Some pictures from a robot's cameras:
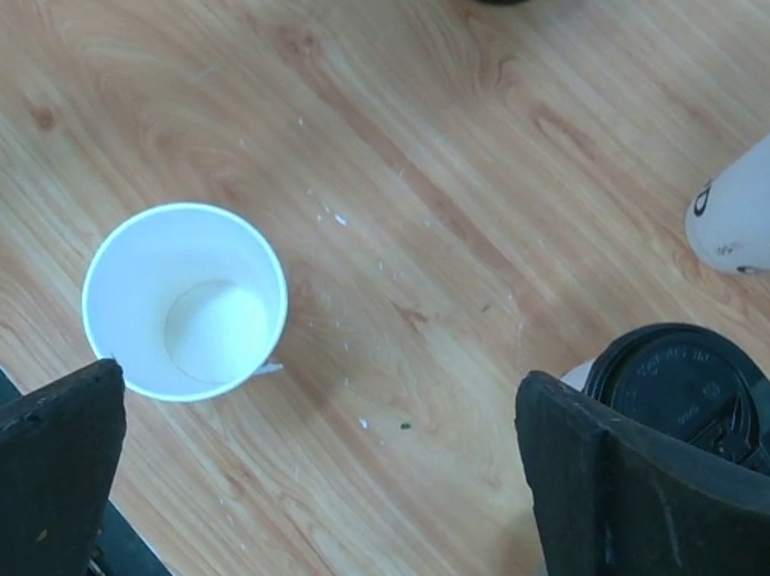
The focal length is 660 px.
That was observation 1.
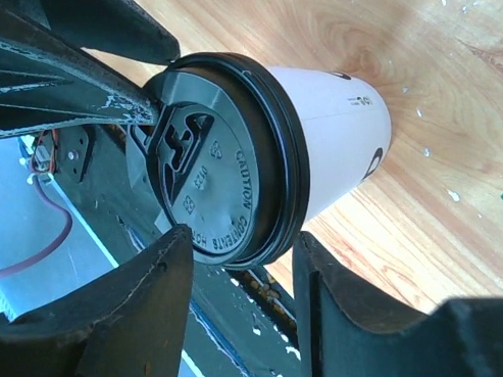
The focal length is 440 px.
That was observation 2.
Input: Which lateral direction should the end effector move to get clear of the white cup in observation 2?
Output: left
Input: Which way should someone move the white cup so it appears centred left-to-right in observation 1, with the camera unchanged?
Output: right
